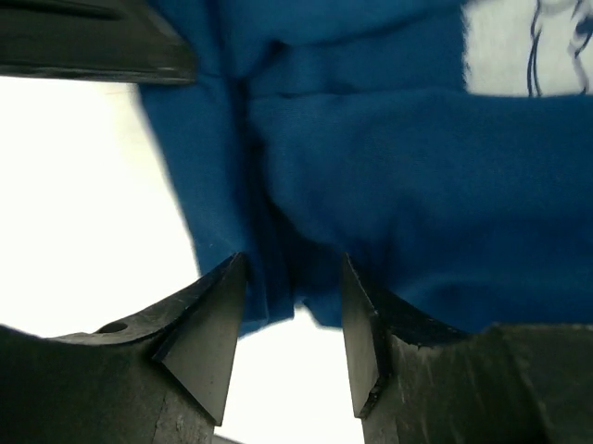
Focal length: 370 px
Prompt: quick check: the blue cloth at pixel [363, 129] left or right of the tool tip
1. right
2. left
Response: 1

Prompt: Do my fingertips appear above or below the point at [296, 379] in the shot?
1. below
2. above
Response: 2

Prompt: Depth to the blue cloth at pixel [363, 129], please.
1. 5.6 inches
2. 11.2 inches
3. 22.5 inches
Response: 1

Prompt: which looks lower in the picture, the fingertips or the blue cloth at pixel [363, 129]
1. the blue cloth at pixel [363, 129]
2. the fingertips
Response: 2

